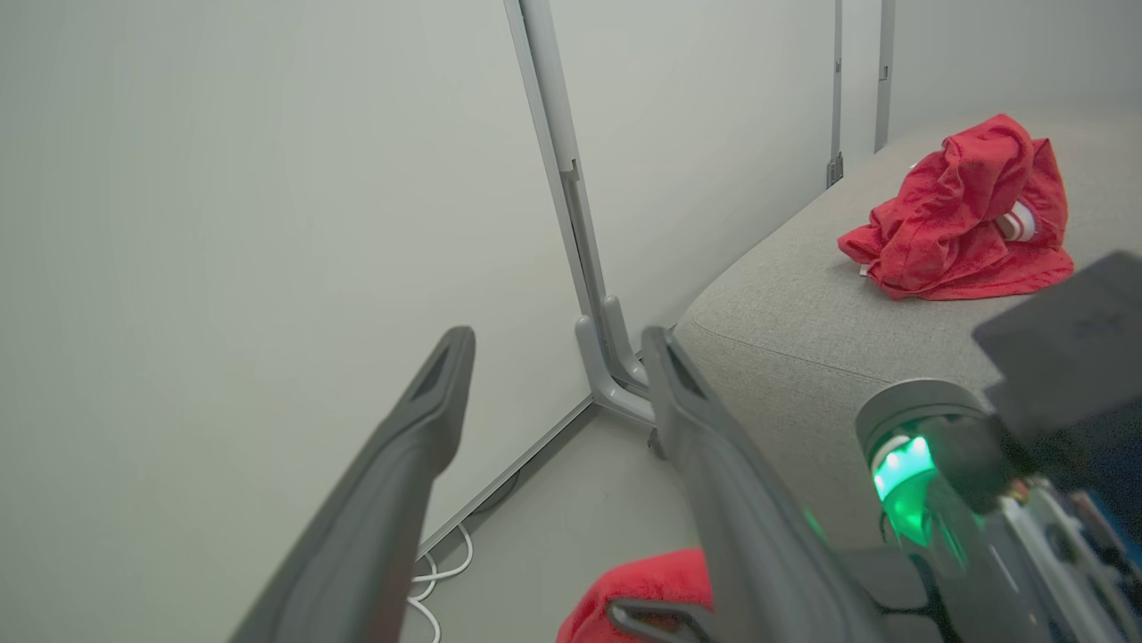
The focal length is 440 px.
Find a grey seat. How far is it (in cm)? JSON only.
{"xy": [798, 338], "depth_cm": 43.6}
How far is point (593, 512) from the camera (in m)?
0.711
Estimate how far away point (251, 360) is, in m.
0.455
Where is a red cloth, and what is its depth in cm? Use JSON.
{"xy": [933, 251], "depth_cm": 37.6}
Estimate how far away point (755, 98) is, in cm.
103.9
